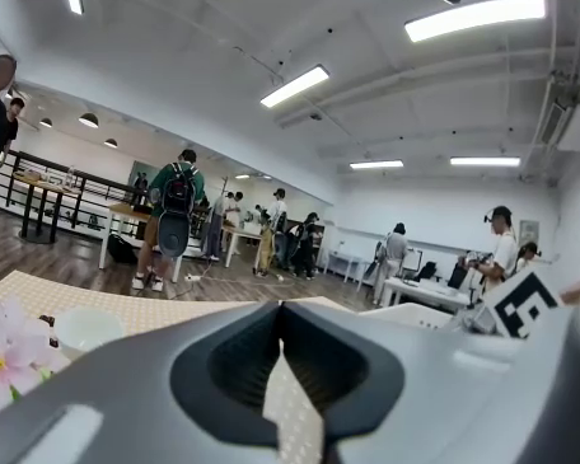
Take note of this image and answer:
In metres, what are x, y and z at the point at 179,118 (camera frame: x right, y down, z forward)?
(-1.847, -1.875, 2.572)

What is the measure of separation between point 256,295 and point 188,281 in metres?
0.904

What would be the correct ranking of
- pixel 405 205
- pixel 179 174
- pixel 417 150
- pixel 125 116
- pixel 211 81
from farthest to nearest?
pixel 405 205, pixel 417 150, pixel 211 81, pixel 125 116, pixel 179 174

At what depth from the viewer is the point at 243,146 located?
3443 millimetres

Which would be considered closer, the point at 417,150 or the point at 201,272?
the point at 201,272

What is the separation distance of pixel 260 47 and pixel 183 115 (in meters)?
1.678

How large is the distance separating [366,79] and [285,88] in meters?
1.342

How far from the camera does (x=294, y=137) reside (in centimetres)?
415.9

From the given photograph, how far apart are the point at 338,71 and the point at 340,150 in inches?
85.89

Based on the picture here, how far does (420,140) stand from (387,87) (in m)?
1.501

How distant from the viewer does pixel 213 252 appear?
306.6 cm

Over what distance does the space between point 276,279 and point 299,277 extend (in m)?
0.654

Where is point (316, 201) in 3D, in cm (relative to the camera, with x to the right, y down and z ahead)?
(74.8, -85.9, 539.3)

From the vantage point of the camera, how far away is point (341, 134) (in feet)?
12.258

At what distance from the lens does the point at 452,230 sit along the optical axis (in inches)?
141.27

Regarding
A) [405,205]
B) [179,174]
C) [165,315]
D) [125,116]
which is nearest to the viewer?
[165,315]

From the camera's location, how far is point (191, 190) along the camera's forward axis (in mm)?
1676

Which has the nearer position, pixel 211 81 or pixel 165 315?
pixel 165 315

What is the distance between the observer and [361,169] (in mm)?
4899

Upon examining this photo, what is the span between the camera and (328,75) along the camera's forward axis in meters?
1.637

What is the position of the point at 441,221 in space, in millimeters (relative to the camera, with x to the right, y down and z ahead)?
(3395, -133, 3739)

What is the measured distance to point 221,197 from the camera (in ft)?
9.991

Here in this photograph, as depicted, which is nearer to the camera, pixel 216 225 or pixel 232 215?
pixel 216 225
